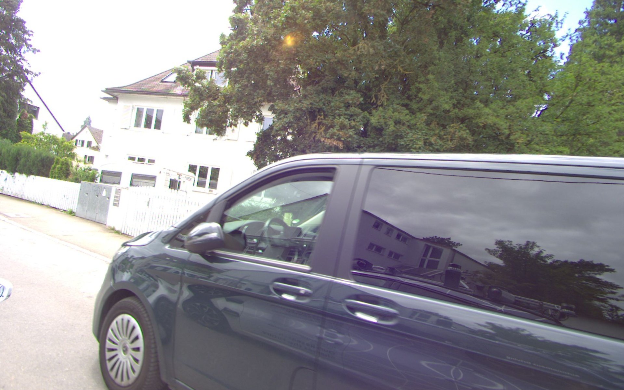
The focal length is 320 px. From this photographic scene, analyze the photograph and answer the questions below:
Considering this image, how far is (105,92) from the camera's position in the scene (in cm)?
1934

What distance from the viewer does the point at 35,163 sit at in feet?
43.3

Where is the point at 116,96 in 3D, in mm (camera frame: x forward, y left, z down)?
(20199, 12393, -6479)

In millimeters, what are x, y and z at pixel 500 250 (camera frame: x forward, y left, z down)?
(1329, -774, 186)

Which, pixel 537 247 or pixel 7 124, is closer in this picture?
pixel 537 247

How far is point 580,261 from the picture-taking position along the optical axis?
4.02 ft

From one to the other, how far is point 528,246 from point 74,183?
14282 mm

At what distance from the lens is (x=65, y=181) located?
1233 cm

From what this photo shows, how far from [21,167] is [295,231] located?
51.6 feet

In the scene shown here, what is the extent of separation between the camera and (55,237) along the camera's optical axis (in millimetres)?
7678

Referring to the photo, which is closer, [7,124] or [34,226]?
[34,226]

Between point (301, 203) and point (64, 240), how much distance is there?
275 inches

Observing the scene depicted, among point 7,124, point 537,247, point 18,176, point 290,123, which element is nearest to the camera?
point 537,247

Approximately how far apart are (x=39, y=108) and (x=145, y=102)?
38423 mm

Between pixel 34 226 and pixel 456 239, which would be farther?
pixel 34 226

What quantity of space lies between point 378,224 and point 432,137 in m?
4.78

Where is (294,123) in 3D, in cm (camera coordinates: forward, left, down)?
(600, 36, -145)

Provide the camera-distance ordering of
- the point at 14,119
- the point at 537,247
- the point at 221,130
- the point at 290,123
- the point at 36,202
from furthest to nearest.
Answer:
the point at 14,119
the point at 36,202
the point at 221,130
the point at 290,123
the point at 537,247

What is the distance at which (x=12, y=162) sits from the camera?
14029 mm

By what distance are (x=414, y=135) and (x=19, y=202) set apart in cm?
1500

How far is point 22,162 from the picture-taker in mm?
13466

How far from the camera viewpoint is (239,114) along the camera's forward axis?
6807 millimetres

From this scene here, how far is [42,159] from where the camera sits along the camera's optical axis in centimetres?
1294
